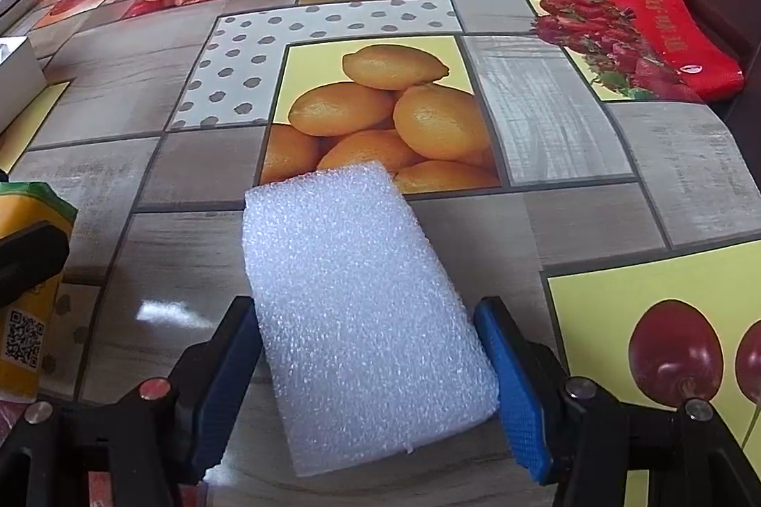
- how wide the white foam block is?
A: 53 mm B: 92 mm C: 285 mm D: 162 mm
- A: 53 mm
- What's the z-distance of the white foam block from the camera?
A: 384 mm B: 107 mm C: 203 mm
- B: 107 mm
